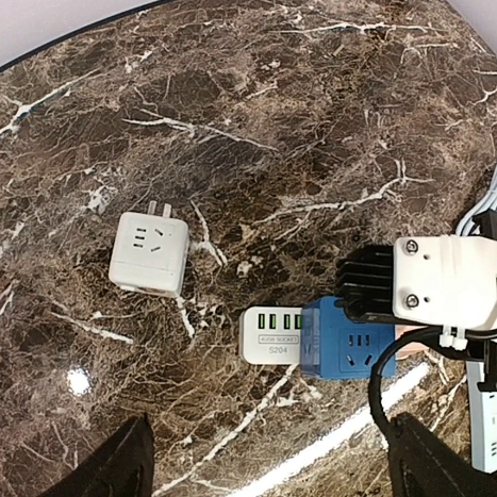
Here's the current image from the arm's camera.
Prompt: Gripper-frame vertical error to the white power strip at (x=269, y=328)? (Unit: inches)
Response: down by 3.9 in

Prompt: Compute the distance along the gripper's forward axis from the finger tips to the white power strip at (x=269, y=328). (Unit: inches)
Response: 7.2 in

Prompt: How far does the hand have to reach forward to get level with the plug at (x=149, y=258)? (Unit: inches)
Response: 7.1 in

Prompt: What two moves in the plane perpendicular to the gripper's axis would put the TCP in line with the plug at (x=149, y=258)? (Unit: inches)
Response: left by 3.7 in / down by 1.3 in

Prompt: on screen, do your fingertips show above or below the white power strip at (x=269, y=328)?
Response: below

